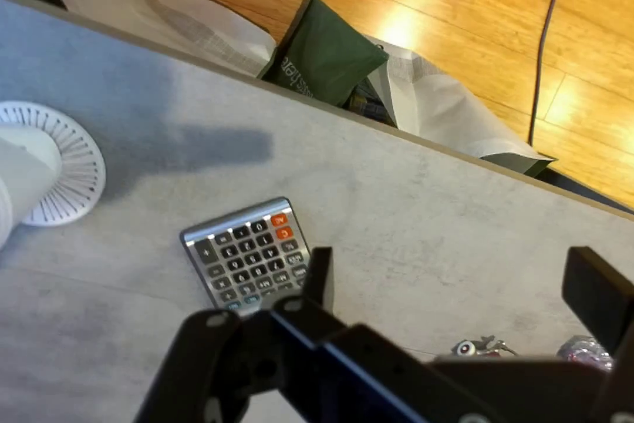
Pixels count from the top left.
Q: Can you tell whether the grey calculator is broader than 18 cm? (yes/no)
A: no
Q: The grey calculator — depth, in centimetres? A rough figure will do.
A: around 39 cm
